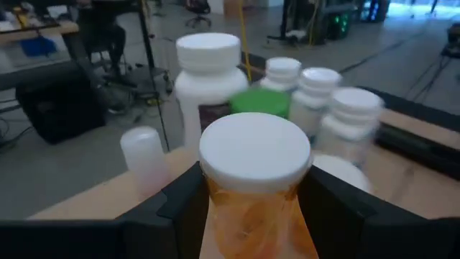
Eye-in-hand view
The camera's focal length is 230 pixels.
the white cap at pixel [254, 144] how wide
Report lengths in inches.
1.7 inches
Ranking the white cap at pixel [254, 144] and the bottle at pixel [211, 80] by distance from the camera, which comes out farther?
the bottle
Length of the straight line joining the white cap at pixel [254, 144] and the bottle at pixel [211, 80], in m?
0.108 meters
